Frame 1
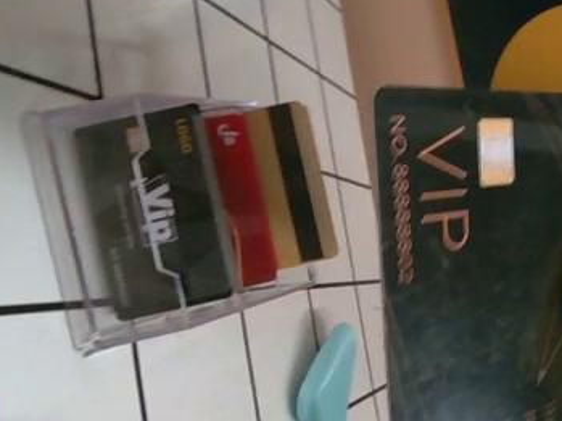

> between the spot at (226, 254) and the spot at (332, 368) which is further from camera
The spot at (332, 368)
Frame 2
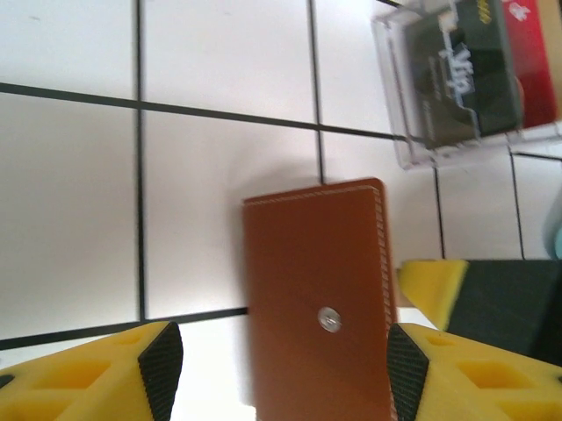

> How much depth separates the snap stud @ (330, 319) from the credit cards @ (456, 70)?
~8.4cm
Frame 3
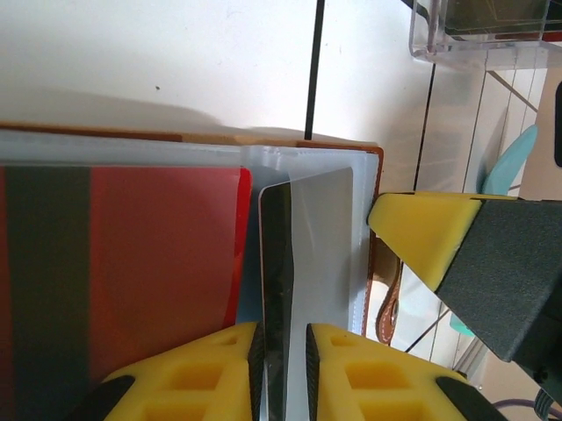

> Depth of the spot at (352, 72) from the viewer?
~12.5cm
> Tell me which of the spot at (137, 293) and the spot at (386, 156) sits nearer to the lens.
The spot at (137, 293)
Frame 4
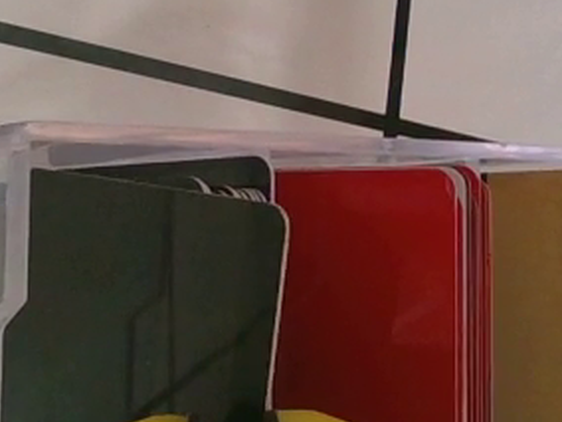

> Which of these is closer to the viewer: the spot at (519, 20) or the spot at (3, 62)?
The spot at (3, 62)
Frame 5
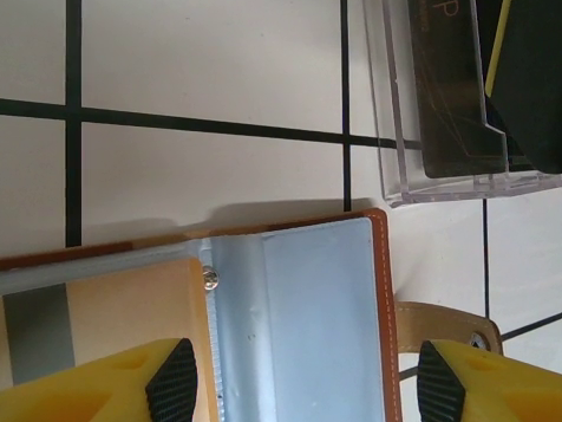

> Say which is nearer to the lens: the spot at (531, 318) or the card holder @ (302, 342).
The card holder @ (302, 342)
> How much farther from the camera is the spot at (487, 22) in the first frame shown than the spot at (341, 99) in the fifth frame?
52.3cm
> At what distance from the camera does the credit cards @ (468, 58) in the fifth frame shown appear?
~17.9cm
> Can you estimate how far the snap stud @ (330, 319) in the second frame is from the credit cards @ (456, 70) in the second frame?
~18.1cm
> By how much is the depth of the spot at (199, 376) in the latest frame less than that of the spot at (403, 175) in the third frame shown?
4.1cm
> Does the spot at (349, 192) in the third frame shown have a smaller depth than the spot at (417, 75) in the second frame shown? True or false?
True
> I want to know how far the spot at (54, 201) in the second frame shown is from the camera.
~14.1cm
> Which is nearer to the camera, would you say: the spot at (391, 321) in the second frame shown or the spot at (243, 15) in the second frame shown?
The spot at (391, 321) in the second frame shown
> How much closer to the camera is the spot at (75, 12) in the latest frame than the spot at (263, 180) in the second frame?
6.2cm
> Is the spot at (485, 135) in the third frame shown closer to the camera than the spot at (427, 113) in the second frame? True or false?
False
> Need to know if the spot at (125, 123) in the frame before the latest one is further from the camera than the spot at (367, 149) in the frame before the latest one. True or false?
False
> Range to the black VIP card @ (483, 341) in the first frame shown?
~10.5cm
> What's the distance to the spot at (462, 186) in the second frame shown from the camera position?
~26.3cm
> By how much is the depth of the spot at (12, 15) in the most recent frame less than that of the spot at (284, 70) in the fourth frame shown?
5.5cm
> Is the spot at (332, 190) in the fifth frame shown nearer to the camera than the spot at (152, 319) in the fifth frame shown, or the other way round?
The spot at (152, 319) in the fifth frame shown
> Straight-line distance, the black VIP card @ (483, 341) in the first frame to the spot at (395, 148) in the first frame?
~3.7cm
